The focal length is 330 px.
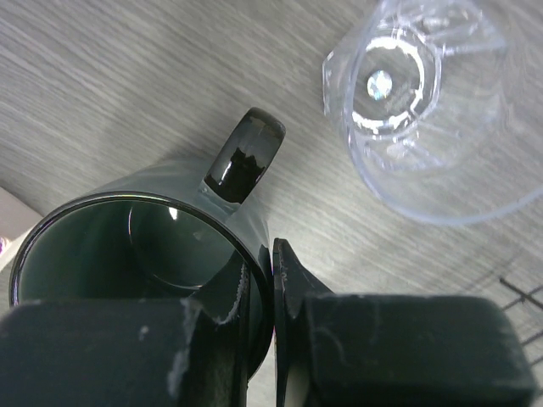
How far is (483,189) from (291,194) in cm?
12.1

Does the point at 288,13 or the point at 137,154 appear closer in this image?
the point at 288,13

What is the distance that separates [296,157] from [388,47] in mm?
75

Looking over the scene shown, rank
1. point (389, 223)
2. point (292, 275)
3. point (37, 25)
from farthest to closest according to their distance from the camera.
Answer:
point (389, 223)
point (37, 25)
point (292, 275)

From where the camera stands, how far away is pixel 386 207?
0.208 m

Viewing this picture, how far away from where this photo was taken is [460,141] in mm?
194

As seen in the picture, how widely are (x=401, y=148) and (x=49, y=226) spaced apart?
177 mm

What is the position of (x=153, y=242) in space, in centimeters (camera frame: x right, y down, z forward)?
(-6.6, 2.1, 18.7)

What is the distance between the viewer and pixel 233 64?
0.567 ft

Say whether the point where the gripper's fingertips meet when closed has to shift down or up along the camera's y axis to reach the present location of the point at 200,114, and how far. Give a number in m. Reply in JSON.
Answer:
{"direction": "up", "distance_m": 0.068}

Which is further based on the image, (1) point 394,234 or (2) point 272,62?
(1) point 394,234

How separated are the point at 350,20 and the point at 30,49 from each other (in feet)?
0.533

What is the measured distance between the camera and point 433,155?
0.646 feet

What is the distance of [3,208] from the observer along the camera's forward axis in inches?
7.20

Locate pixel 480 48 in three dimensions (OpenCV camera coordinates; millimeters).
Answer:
(111, -83, 175)

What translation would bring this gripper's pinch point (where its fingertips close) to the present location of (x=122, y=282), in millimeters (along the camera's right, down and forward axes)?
(-73, 21, 20)

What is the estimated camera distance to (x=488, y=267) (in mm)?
229

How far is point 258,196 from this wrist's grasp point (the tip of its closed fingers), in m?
0.057

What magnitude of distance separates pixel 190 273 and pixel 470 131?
182 millimetres

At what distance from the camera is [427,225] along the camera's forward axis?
0.705 ft

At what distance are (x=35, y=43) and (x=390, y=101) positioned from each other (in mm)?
187

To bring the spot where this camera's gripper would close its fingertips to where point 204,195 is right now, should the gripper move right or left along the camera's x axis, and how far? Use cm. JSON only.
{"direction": "left", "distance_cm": 2.0}

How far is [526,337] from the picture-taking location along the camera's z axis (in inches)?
10.11

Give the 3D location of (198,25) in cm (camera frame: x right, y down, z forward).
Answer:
(-3.7, -9.0, 16.5)

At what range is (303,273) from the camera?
102 millimetres

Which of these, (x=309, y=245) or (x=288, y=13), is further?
(x=309, y=245)

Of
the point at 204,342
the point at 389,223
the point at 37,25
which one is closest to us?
the point at 204,342
